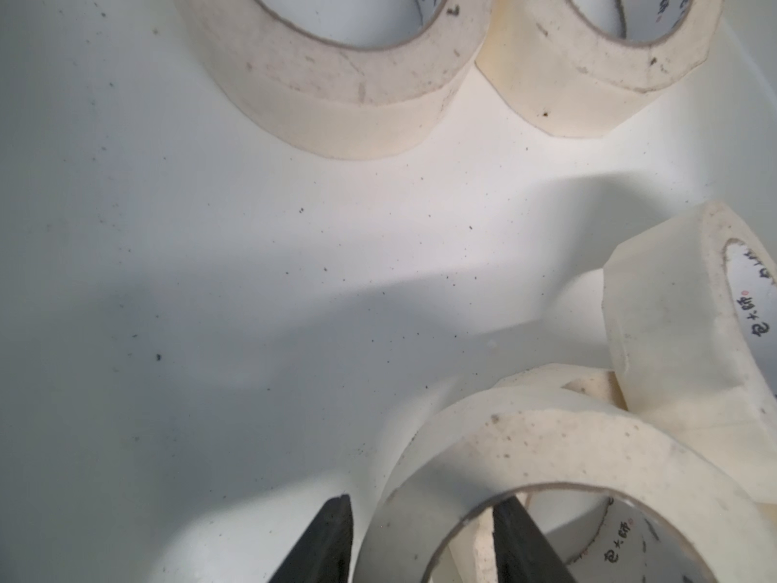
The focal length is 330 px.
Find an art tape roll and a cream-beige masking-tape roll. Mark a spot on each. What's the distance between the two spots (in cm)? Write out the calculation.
Art tape roll: pixel (577, 77), depth ≈ 12.9 cm
Cream-beige masking-tape roll: pixel (716, 355), depth ≈ 10.1 cm
Gap across the image ≈ 10.3 cm
Depth gap = 12.9 - 10.1 = 2.8 cm
Distance = √(gap across the image² + depth gap²) = √(10.3² + 2.8²) = 10.7 cm
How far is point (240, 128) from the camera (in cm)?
12.4
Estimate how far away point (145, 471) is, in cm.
11.6
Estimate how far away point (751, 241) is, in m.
0.140
